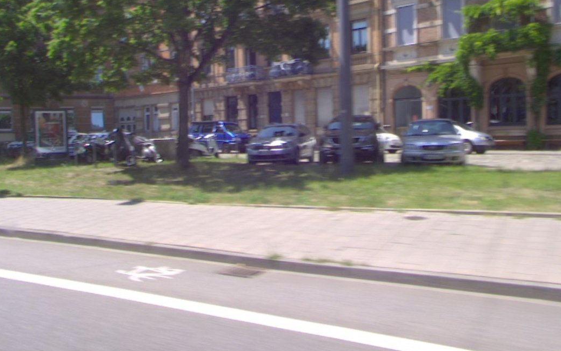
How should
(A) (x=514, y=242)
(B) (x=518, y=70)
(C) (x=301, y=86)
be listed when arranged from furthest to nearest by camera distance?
(C) (x=301, y=86) → (B) (x=518, y=70) → (A) (x=514, y=242)

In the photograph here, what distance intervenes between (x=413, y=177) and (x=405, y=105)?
62.8 ft

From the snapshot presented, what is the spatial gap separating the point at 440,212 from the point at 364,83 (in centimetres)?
2223

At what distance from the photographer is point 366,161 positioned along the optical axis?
15688 millimetres

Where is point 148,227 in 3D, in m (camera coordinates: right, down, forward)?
(-2.13, 0.81, 8.62)

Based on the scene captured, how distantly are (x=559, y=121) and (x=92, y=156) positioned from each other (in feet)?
78.3

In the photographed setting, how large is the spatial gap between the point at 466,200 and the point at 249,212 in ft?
12.5

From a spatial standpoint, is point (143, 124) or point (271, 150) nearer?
point (271, 150)

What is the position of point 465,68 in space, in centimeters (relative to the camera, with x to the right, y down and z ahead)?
(892, -496, 2551)

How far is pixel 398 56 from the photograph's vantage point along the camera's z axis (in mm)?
28498

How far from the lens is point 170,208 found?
1041 centimetres

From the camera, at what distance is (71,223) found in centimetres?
921

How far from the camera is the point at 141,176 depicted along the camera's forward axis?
16.1 metres

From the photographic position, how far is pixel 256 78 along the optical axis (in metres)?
37.4

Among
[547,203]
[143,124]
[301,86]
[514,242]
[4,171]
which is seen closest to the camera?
[514,242]

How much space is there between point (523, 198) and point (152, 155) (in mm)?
14828

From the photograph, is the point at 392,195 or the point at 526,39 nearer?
the point at 392,195

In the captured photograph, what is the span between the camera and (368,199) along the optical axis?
31.5 feet

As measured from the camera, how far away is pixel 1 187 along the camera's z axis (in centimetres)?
1391

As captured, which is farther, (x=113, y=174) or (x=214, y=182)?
(x=113, y=174)

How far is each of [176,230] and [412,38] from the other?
22768 mm

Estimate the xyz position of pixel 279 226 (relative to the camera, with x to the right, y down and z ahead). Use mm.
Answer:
(-25, 767, 8429)

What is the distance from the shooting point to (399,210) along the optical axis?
8.85 metres
